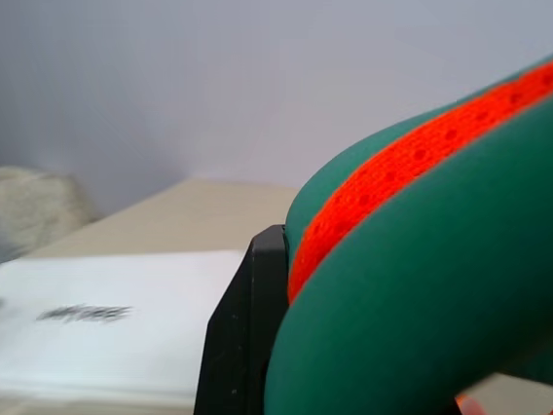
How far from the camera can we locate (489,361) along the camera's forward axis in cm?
5.1

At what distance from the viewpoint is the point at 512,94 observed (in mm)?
54

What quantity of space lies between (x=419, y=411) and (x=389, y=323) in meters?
0.014

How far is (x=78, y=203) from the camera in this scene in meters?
0.869

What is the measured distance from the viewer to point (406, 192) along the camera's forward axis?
2.25 inches

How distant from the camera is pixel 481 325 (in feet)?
0.157

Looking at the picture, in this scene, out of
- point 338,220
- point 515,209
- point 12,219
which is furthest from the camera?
point 12,219

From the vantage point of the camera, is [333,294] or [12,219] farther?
[12,219]

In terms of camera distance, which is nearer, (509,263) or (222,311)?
(509,263)

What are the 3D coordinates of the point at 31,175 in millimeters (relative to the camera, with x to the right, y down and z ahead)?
(-553, -72, 842)

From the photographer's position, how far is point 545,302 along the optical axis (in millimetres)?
45

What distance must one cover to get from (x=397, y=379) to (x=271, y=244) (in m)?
0.038

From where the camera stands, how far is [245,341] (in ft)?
0.209

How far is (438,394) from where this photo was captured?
52 mm

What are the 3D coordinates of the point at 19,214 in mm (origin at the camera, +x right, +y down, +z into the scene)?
(-587, 17, 852)

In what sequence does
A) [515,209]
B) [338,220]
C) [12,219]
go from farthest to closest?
[12,219]
[338,220]
[515,209]

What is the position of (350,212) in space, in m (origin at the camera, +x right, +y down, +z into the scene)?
(0.012, 0.001, 0.064)

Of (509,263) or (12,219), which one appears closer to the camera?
(509,263)

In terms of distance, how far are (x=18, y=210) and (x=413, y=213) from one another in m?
1.002

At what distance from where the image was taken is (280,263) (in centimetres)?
7.3

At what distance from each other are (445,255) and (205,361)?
0.041 meters

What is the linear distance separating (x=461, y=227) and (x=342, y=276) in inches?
0.71

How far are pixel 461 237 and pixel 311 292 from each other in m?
0.024
